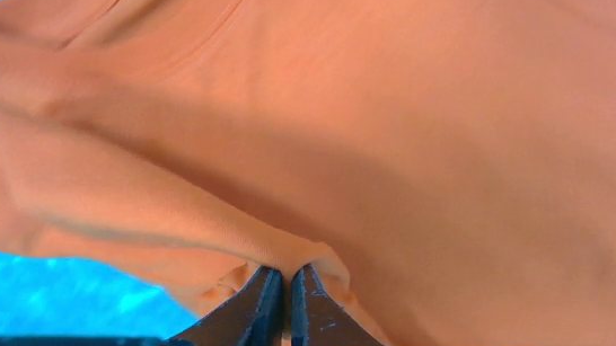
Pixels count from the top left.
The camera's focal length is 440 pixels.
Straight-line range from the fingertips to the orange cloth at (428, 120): 11.4 cm.
